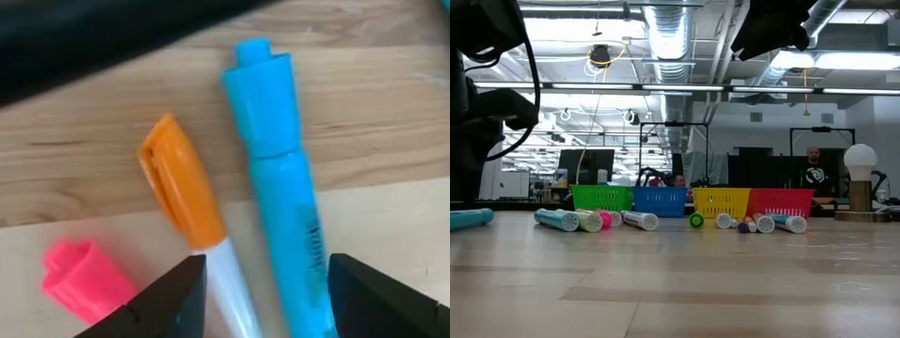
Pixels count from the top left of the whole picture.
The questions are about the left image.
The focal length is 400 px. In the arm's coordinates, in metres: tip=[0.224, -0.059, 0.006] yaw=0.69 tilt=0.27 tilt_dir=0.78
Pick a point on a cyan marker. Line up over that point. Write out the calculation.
Cyan marker: pixel (284, 214)
Where the gripper would land: (247, 243)
Offset right in the image ≈ 0.006 m
Offset up in the image ≈ 0.014 m
Image right, in the arm's axes = (cos(yaw), sin(yaw)) = (cos(0.69), sin(0.69)) = (0.771, 0.637)
Image up, in the arm's axes = (-sin(yaw), cos(yaw)) = (-0.637, 0.771)
Move = offset right * image right + offset up * image up = 0.006 * (0.771, 0.637) + 0.014 * (-0.637, 0.771) = (-0.004, 0.015) m
New position = tip + move = (0.224, -0.059) + (-0.004, 0.015) = (0.220, -0.044) m
Distance to move = sqrt((-0.004)^2 + 0.015^2) = 0.016 m
Lined up before the move (within 0.02 m)? 0.016 < 0.02, so yes
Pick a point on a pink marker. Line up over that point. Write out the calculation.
Pink marker: pixel (105, 293)
Where the gripper would land: (247, 243)
Offset right in the image ≈ -0.045 m
Offset up in the image ≈ -0.007 m
Image right, in the arm's axes = (cos(yaw), sin(yaw)) = (cos(0.69), sin(0.69)) = (0.771, 0.637)
Image up, in the arm's axes = (-sin(yaw), cos(yaw)) = (-0.637, 0.771)
Move = offset right * image right + offset up * image up = -0.045 * (0.771, 0.637) + (-0.007) * (-0.637, 0.771) = (-0.030, -0.034) m
New position = tip + move = (0.224, -0.059) + (-0.030, -0.034) = (0.194, -0.093) m
Distance to move = sqrt((-0.030)^2 + (-0.034)^2) = 0.045 m
Lined up before the move (within 0.02 m)? 0.045 >= 0.02, so no
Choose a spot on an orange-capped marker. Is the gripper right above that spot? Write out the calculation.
Orange-capped marker: pixel (196, 220)
Where the gripper would land: (247, 243)
Offset right in the image ≈ -0.018 m
Offset up in the image ≈ 0.014 m
Image right, in the arm's axes = (cos(yaw), sin(yaw)) = (cos(0.69), sin(0.69)) = (0.771, 0.637)
Image up, in the arm's axes = (-sin(yaw), cos(yaw)) = (-0.637, 0.771)
Move = offset right * image right + offset up * image up = -0.018 * (0.771, 0.637) + 0.014 * (-0.637, 0.771) = (-0.023, -0.001) m
New position = tip + move = (0.224, -0.059) + (-0.023, -0.001) = (0.201, -0.060) m
Distance to move = sqrt((-0.023)^2 + (-0.001)^2) = 0.023 m
Lined up (within 0.02 m)? 0.023 >= 0.02, so no
